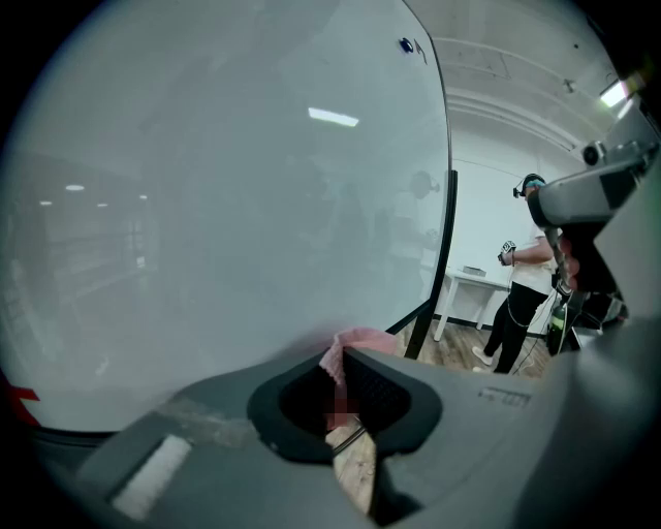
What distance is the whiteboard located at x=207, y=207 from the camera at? 60mm
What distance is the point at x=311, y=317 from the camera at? 117mm
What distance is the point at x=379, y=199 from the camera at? 144mm
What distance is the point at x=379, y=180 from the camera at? 138mm
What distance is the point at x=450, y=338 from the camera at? 1395mm
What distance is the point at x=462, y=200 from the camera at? 1456mm
